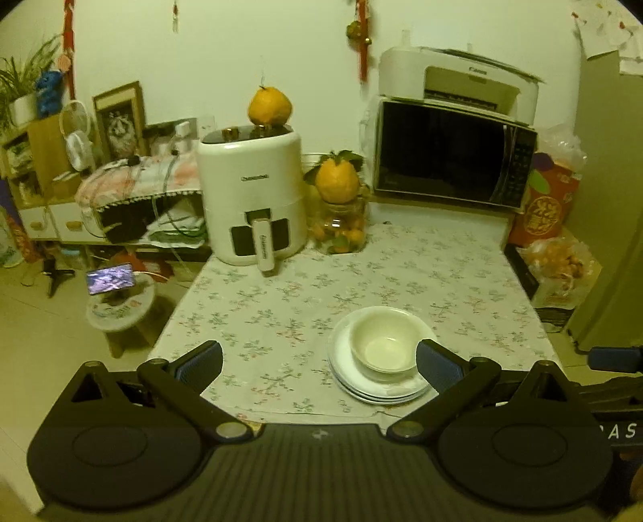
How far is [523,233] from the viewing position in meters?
0.913

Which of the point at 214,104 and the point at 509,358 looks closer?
the point at 509,358

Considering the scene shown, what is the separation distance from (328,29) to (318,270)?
0.817 m

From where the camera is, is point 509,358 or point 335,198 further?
point 335,198

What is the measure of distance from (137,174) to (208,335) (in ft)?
2.532

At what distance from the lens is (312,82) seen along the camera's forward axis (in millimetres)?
880

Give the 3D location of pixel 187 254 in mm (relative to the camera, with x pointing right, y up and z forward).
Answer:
(-469, 64, 994)

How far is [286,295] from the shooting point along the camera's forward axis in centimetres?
60.1

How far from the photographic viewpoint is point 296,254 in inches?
28.12

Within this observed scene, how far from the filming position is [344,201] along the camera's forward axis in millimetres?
651

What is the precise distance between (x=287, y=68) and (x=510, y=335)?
40.70 inches

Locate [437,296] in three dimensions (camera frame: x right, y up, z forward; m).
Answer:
(0.255, -0.051, 0.605)

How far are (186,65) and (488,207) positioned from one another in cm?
118.4

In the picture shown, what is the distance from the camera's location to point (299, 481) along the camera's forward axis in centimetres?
4.5

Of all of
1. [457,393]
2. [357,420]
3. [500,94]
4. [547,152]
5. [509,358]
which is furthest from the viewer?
[547,152]

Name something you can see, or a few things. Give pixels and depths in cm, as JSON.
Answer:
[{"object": "microwave", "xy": [454, 155], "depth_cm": 66.4}, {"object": "white bowl", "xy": [384, 339], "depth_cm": 45.6}, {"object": "phone", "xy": [111, 279], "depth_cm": 74.6}, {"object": "table", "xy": [462, 273], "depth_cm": 67.1}, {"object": "white air fryer", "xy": [251, 193], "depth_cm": 57.9}]

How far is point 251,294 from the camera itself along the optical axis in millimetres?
605

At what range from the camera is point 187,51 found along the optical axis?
0.824 meters
